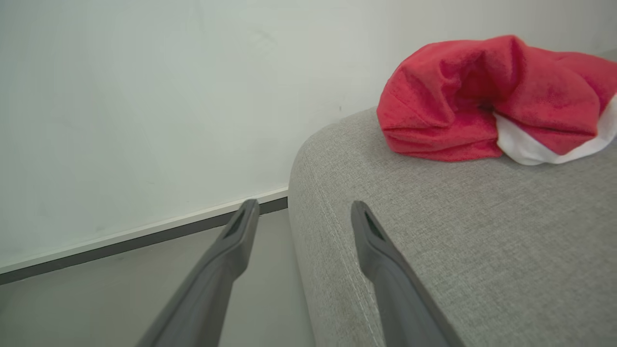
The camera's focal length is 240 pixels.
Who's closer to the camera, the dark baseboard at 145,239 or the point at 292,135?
The point at 292,135
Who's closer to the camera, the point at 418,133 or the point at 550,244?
The point at 550,244
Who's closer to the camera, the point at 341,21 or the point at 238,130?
The point at 341,21
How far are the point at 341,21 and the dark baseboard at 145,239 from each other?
About 72.1 cm
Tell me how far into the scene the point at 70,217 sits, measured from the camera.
About 56.8 cm
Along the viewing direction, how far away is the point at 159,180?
About 56.2 cm
